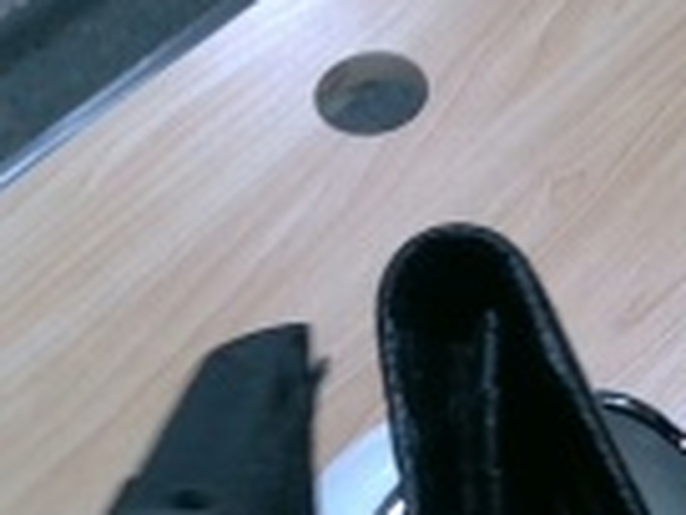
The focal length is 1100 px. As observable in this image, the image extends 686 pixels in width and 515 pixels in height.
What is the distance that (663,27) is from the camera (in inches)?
18.76

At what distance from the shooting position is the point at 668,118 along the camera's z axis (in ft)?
1.46

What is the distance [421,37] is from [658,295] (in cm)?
16.7

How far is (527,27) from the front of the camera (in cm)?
48.7

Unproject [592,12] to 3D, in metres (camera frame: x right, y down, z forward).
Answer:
(0.111, -0.108, 0.487)

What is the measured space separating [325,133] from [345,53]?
0.05 m

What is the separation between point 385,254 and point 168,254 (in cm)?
8.6

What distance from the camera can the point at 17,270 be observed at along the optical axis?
442mm

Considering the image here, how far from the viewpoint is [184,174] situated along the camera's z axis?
0.46 metres

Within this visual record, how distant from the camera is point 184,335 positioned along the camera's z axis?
0.41 meters

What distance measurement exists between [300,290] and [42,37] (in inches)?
42.15

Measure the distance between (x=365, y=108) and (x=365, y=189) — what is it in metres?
0.04

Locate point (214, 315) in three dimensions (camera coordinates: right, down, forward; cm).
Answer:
(-4.8, 2.3, 41.6)

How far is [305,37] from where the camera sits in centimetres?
50.0

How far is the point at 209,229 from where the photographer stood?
442mm

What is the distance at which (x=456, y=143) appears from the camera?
452 millimetres

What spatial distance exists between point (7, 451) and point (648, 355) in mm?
231

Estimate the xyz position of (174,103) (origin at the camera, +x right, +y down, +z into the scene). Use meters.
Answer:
(-0.072, -0.066, 0.486)
